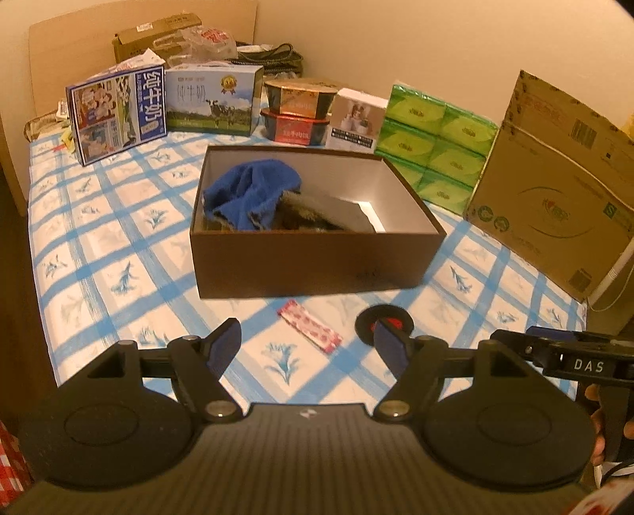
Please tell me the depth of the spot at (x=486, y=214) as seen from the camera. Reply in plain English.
I'd say 62 cm.

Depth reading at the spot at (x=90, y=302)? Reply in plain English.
Maybe 34 cm.

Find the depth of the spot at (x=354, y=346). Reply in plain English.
The spot at (x=354, y=346) sits about 37 cm away.

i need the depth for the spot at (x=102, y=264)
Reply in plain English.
The depth is 39 cm.

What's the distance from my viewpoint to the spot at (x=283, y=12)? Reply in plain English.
I'd say 128 cm.

